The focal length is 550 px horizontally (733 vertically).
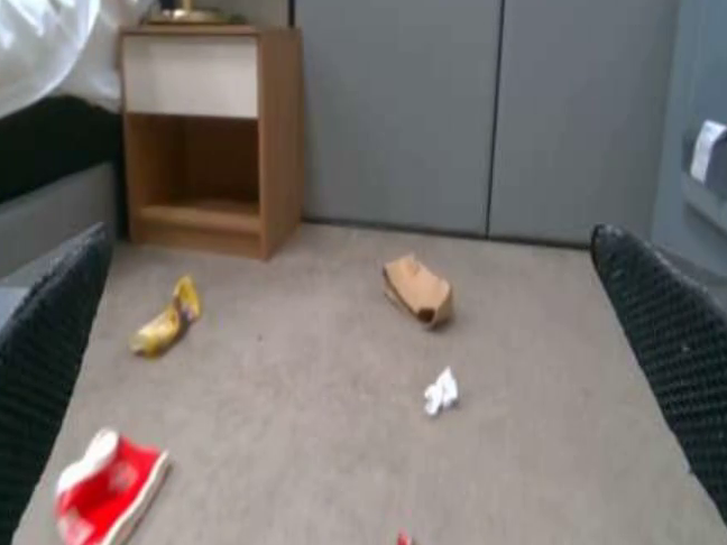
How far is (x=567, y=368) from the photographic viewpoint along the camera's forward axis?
0.96 meters

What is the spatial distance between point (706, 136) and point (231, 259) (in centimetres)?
102.2

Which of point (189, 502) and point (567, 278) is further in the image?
point (567, 278)

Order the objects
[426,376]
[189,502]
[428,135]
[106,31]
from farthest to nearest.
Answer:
[428,135] → [106,31] → [426,376] → [189,502]

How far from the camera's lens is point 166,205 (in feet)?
4.81

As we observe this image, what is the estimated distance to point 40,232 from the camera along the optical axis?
3.449 ft

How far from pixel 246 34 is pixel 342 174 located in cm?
47.8

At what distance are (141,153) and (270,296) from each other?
1.648 ft

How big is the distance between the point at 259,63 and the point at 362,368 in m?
0.61

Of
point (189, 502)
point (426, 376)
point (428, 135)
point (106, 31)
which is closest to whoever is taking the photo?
point (189, 502)

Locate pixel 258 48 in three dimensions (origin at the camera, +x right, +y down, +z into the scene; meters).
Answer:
(-0.241, -0.384, 1.212)

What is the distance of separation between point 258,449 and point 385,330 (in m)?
0.37

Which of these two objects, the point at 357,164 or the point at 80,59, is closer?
the point at 80,59

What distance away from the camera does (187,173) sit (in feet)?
5.21

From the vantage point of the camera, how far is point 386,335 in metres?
1.04

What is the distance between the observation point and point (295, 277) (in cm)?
126.5

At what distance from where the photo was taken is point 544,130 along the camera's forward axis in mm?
1467

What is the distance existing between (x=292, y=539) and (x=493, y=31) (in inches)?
44.85

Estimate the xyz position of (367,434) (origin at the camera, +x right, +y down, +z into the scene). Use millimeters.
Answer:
(3, 171, 784)

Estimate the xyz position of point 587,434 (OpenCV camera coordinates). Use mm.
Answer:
(312, 171, 814)

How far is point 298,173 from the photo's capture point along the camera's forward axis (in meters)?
1.57

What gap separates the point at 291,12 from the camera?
148.6 centimetres

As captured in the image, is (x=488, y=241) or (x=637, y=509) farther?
(x=488, y=241)
